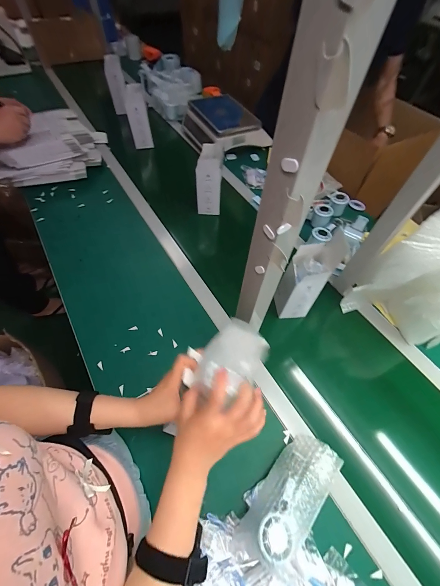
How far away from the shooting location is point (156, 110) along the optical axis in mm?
1223

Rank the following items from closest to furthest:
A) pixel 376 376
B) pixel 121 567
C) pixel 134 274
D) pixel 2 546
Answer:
pixel 2 546 < pixel 121 567 < pixel 376 376 < pixel 134 274

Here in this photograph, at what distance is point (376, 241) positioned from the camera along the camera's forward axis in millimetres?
544

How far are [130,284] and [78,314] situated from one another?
22.8 centimetres

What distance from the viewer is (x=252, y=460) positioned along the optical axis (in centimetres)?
50.3

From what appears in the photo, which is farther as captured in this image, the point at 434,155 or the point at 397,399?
the point at 397,399

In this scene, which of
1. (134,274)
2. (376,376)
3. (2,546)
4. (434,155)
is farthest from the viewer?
(134,274)

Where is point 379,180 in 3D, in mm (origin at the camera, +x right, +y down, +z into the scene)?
(550, -390, 894)

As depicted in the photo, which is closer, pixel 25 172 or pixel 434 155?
pixel 434 155

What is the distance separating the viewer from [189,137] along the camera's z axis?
117.9cm

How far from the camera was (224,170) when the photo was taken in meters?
0.925

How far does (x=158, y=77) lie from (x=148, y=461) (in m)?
1.600

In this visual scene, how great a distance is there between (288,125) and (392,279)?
0.448 m

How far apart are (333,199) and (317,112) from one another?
0.747m

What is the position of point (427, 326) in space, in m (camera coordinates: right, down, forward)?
(0.431, 0.069, 0.538)

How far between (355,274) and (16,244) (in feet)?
5.315

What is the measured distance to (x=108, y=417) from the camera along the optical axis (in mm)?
369

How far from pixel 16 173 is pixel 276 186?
924mm

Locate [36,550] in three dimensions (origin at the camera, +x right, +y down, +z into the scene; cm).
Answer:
(-12.7, 17.9, 17.9)

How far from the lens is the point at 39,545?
0.599 ft

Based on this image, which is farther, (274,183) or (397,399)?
(397,399)

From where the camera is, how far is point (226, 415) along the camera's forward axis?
315mm

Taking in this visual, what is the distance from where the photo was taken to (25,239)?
136.8cm
